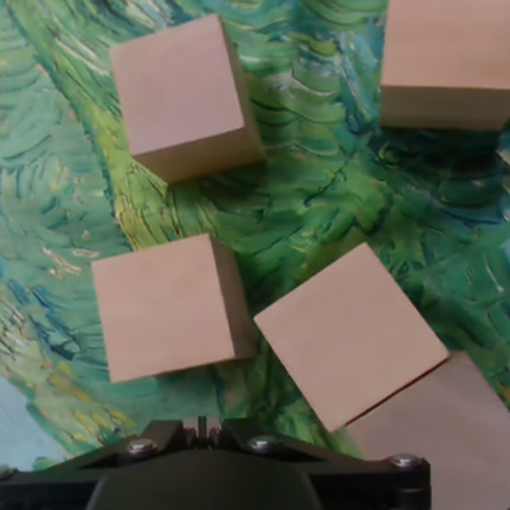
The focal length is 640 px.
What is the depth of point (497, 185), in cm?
32.0
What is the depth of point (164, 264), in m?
0.30
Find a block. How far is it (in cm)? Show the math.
Location: (354, 341)
Endpoints: (310, 278), (389, 394)
Size in pixels = √((389 - 310)² + (394 - 278)²) = 140 px
Actual size ≈ 5.9 cm
Depth = focal length × actual size / size in pixels = 640 × 5.9 / 140 = 27.0 cm
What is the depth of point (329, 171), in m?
0.34
